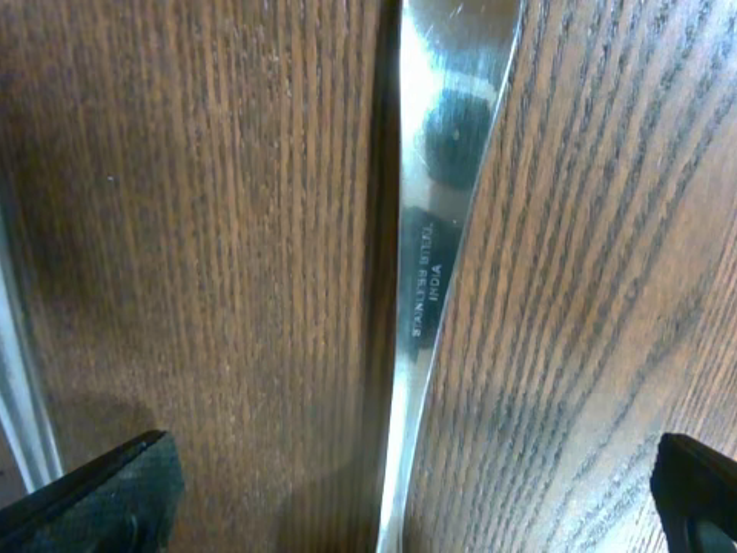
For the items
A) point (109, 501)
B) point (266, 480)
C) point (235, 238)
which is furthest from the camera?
point (266, 480)

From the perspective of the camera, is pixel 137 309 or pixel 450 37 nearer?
pixel 450 37

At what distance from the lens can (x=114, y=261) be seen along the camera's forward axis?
102 mm

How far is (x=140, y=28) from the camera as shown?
0.085m

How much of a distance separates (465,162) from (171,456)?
0.078m

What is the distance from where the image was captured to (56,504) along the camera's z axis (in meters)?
0.069

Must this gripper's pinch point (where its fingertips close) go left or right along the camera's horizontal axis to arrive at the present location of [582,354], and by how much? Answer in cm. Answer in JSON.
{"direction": "right", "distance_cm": 3.8}

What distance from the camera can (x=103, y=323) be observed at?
0.352 ft

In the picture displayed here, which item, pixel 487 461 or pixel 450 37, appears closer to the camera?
pixel 450 37

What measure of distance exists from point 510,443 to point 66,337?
0.327 ft

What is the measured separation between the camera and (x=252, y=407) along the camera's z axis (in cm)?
11.4

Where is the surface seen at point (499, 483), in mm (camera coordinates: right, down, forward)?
(32, 50, 119)

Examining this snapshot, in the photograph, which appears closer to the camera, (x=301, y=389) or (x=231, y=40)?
(x=231, y=40)

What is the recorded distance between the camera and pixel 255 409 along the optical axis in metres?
0.114

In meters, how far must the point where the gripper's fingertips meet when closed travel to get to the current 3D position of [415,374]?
0.016

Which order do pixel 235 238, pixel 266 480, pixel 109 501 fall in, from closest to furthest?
pixel 109 501 < pixel 235 238 < pixel 266 480

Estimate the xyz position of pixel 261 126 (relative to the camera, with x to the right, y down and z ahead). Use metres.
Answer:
(-0.019, -0.026, 0.090)

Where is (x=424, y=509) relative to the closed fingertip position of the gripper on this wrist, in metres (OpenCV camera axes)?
(0.006, 0.024, 0.029)

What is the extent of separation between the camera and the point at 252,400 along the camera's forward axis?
0.370ft

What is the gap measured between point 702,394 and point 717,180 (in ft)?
0.161

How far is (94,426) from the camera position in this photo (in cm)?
11.8

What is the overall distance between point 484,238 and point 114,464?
7.4 cm

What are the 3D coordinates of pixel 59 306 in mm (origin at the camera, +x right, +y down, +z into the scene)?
(-63, 6, 106)

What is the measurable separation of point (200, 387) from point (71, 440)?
3.5 centimetres

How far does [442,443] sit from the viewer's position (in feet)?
0.377

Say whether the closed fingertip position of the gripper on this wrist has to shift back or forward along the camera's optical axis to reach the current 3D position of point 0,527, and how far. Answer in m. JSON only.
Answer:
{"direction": "back", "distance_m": 0.031}

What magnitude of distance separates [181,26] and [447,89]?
4.5cm
